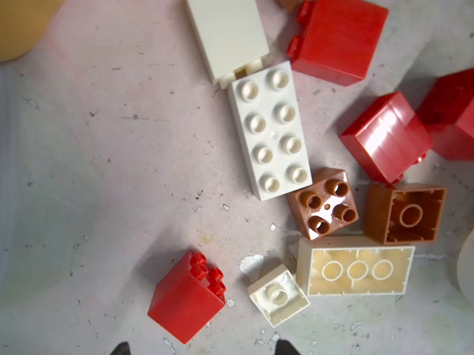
fingertips to the lone red lego at (186, 302): 0.049 m
